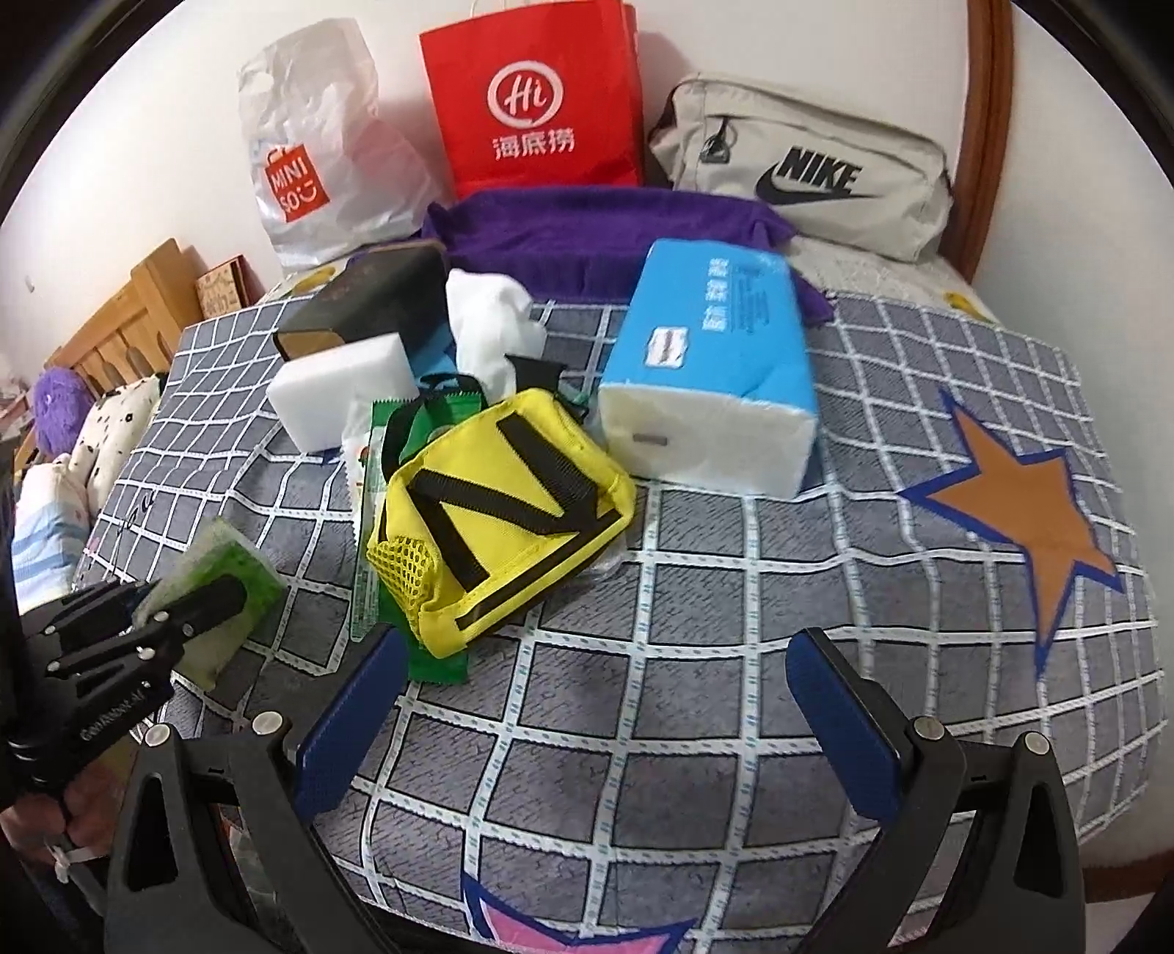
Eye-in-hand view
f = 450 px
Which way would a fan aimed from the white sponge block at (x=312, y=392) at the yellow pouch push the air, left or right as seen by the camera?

Right.

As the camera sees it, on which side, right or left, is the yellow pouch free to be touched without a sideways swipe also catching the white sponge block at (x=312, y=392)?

Right.

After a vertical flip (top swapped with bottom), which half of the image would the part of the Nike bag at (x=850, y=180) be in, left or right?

Right.

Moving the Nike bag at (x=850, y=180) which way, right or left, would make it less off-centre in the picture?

Left.

